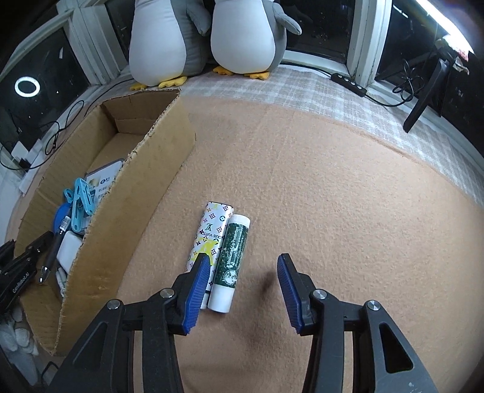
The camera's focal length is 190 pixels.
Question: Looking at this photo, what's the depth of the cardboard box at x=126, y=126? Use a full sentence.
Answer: The estimated depth of the cardboard box at x=126, y=126 from the camera is 20.3cm.

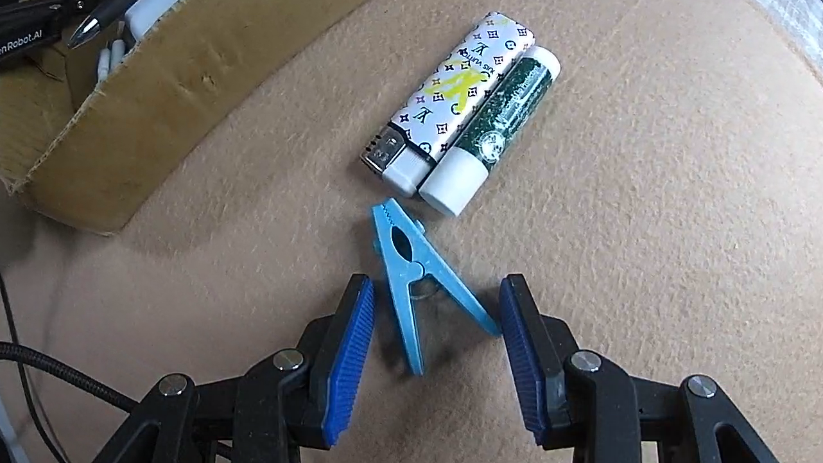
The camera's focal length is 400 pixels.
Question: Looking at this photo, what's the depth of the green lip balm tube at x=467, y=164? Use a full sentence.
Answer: The estimated depth of the green lip balm tube at x=467, y=164 from the camera is 12.4cm.

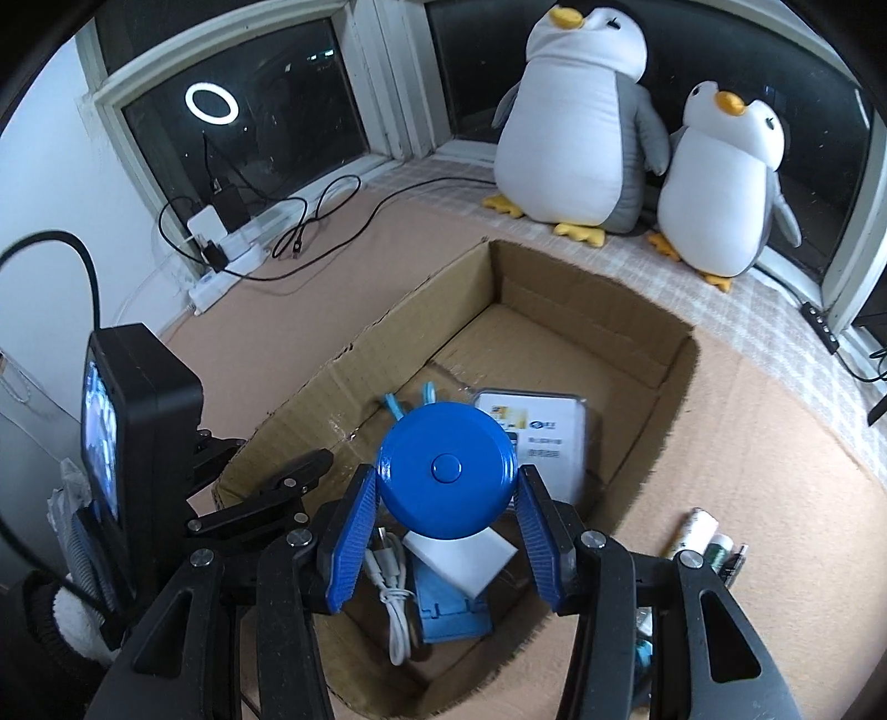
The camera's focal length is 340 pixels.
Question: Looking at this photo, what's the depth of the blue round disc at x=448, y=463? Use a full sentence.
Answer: The estimated depth of the blue round disc at x=448, y=463 from the camera is 11.3cm.

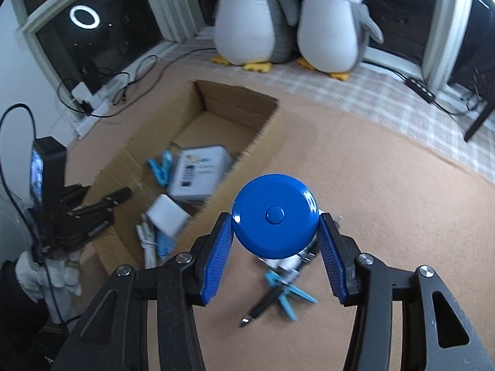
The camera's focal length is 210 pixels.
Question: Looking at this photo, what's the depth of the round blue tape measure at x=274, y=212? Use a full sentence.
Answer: The estimated depth of the round blue tape measure at x=274, y=212 from the camera is 11.4cm.

